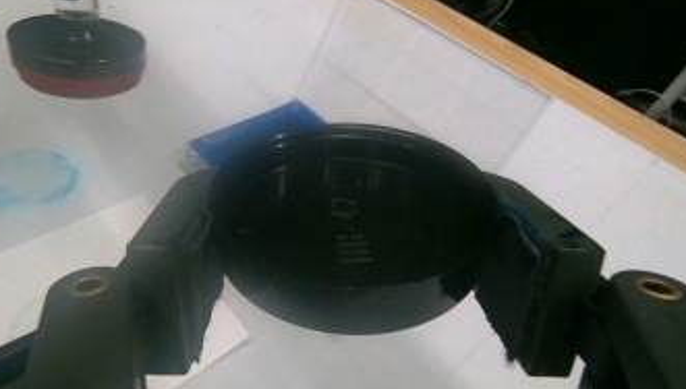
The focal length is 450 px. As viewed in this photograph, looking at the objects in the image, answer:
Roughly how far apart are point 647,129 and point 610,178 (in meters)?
0.139

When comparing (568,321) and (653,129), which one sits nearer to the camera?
(568,321)

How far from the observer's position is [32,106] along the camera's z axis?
0.275 m

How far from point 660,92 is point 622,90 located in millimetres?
109

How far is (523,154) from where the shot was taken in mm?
341

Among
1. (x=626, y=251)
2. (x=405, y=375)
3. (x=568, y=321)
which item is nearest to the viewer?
(x=568, y=321)

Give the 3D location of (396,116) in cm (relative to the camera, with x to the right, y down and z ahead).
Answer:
(3.2, -4.7, 27.8)

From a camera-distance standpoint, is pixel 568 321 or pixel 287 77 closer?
pixel 568 321

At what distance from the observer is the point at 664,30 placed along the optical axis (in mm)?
1402

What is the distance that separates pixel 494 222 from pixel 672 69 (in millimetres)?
1672

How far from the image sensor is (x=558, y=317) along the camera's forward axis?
7.4 cm

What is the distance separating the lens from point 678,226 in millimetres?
316

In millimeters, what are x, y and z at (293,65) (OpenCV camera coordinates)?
(-41, -107, 367)

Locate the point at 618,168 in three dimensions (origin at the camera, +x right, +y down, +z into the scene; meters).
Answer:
(0.203, -0.019, 0.349)

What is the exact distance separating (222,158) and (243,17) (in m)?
0.205

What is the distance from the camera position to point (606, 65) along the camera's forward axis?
5.139 ft

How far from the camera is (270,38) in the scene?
38.9 centimetres

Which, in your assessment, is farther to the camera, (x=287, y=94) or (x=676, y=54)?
(x=676, y=54)

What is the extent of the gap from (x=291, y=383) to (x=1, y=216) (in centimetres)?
17.1

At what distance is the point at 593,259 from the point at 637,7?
1723 mm

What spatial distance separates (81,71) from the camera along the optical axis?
0.159 meters

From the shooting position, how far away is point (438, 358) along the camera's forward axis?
0.215 metres

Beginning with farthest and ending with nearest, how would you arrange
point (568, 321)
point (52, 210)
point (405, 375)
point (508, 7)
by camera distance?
point (508, 7)
point (52, 210)
point (405, 375)
point (568, 321)
